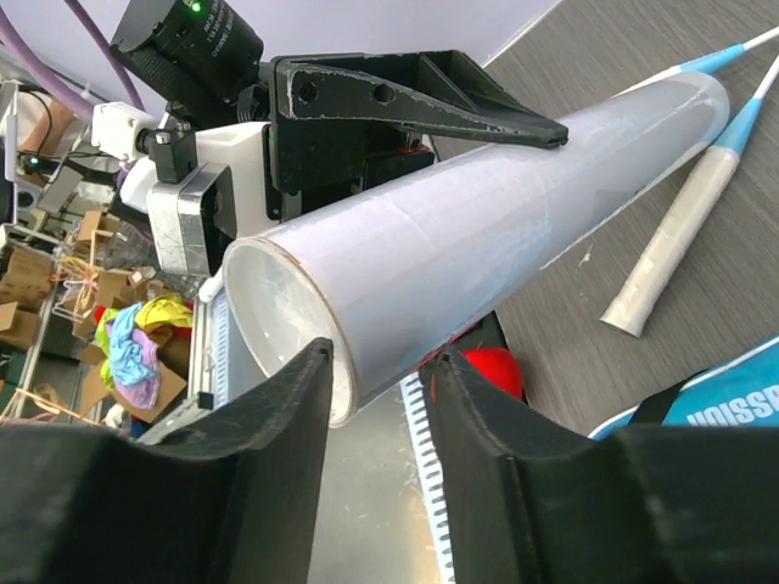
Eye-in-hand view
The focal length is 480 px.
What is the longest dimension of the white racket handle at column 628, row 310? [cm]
around 15.7 centimetres

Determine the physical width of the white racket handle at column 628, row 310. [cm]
around 2.4 centimetres

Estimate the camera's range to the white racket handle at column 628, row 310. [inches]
around 14.3 inches

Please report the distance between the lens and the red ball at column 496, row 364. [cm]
around 38.9 centimetres

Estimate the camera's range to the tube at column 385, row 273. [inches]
around 5.6 inches

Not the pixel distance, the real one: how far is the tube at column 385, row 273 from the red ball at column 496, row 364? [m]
around 0.268 metres

